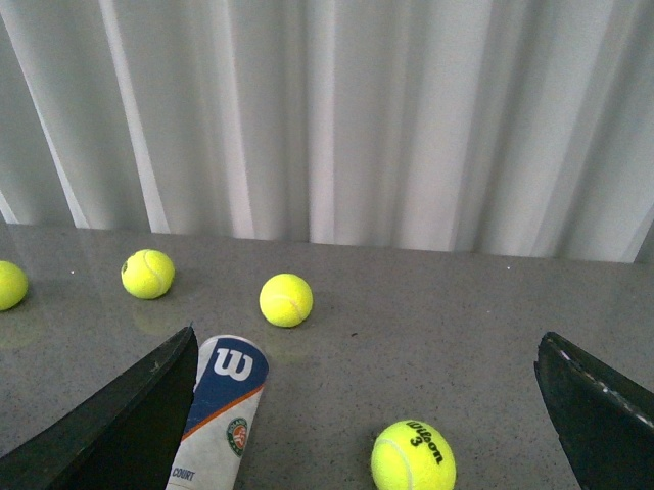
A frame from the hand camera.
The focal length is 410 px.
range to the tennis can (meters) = 0.349
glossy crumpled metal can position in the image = Not in frame
